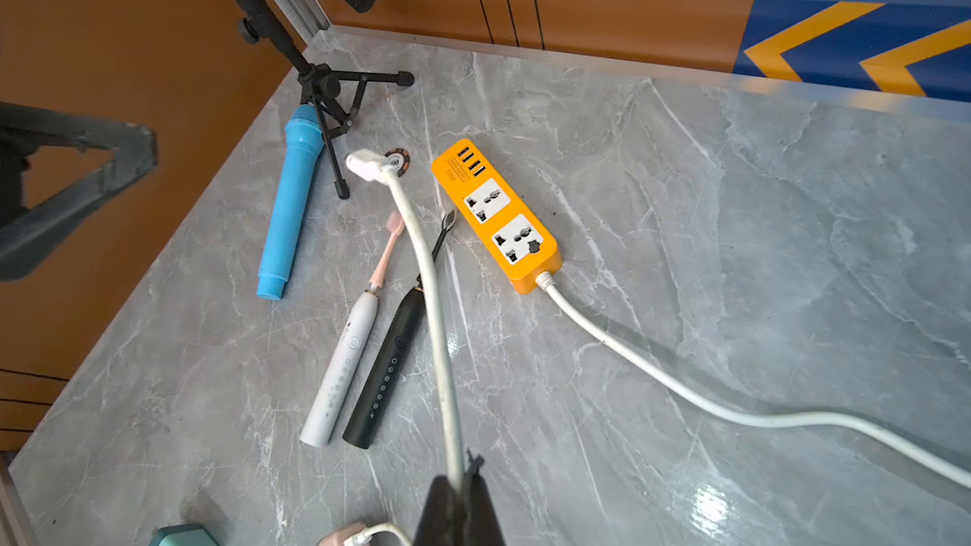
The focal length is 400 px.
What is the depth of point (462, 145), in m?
0.404
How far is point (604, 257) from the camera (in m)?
0.342
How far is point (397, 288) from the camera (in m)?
0.403
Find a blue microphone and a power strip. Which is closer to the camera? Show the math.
Blue microphone: pixel (302, 130), depth ≈ 48.4 cm
Power strip: pixel (516, 239), depth ≈ 34.4 cm
Compare the depths: 34.4 < 48.4
Closer to the camera: power strip
